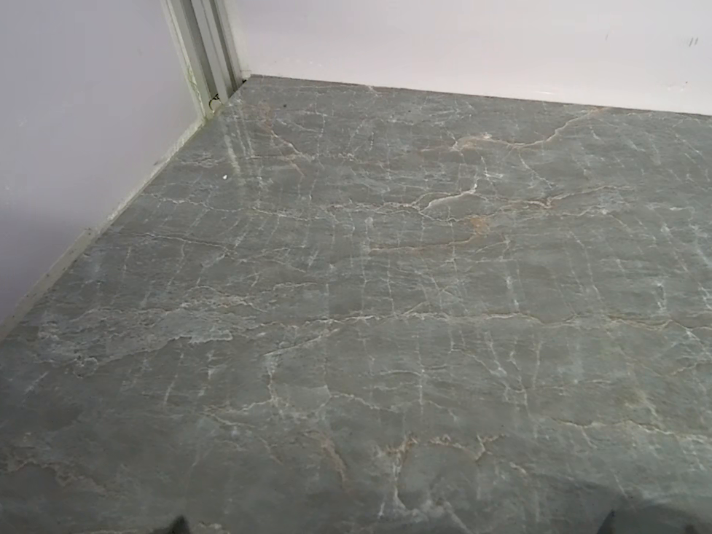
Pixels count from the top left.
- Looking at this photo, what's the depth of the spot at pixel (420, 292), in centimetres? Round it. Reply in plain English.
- The distance between the lens and the spot at pixel (420, 292) is 26 cm.
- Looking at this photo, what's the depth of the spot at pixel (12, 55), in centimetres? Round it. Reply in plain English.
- The distance between the lens and the spot at pixel (12, 55) is 31 cm.
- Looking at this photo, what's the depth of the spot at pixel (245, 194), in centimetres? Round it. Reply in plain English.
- The distance between the lens and the spot at pixel (245, 194) is 33 cm.
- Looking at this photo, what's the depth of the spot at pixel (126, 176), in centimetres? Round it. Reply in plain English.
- The distance between the lens and the spot at pixel (126, 176) is 40 cm.
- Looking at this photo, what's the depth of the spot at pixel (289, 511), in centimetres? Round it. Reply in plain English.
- The distance between the lens and the spot at pixel (289, 511) is 19 cm.
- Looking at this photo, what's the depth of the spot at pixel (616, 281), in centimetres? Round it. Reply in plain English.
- The distance between the lens and the spot at pixel (616, 281) is 25 cm.
